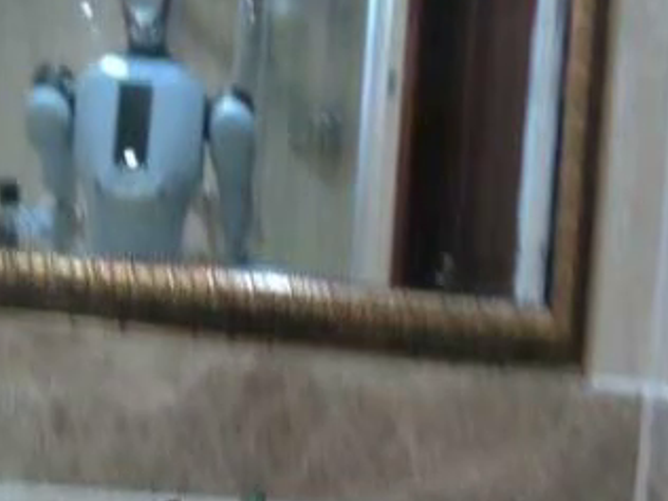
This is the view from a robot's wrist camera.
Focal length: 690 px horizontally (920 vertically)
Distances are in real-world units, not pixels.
The Euclidean distance from pixel (144, 356) to pixel (335, 136) measures 9.9 in.
The straight-line distance between pixel (576, 398) and pixel (436, 491) is 6.7 in.
Of pixel (576, 398) and pixel (335, 136), the lower depth value goes to pixel (335, 136).
The camera's distance to pixel (83, 495) comes out to 26.0 in.
The depth at pixel (144, 356) is 26.7 in.
The z-distance from the camera to pixel (436, 491) is 28.4 in.
Pixel (510, 303) has a depth from the camera of 28.5 in.
From the viewpoint of this photo, pixel (178, 301) is 26.5 in away.
